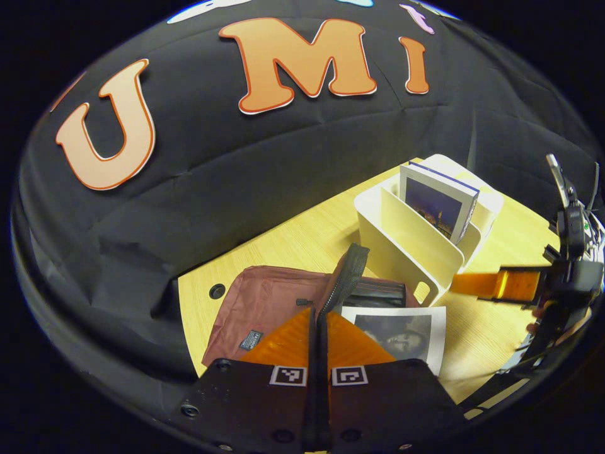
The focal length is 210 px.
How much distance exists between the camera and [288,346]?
8.9 centimetres

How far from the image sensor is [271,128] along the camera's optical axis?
391 mm

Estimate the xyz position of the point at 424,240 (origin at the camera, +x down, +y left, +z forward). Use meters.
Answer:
(0.030, -0.243, 0.349)

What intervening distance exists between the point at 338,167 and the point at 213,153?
1.179 ft

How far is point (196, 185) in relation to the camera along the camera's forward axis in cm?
39.9

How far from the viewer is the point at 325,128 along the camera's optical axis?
0.448 metres

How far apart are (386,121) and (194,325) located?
2.940 feet

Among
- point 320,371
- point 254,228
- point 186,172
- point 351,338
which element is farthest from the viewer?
point 254,228

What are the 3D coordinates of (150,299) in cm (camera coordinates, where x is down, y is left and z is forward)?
(23.4, 44.8, 42.8)

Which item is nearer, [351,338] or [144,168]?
[351,338]

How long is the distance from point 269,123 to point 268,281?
377mm

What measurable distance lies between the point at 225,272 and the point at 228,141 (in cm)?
41.1

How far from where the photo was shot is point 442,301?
33.0cm

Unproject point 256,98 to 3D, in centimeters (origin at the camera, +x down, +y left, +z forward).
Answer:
(-29.2, 9.4, 32.0)

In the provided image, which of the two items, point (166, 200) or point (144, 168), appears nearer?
point (144, 168)

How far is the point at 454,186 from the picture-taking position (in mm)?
256

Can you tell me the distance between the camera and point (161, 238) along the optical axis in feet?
1.425

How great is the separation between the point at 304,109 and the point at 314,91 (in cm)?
5.7

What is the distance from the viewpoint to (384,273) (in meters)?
0.412

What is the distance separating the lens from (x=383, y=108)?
480 mm

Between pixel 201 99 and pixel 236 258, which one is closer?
pixel 201 99

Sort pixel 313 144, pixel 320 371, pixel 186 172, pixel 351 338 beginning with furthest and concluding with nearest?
pixel 313 144
pixel 186 172
pixel 351 338
pixel 320 371

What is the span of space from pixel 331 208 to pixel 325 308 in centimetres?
55.3
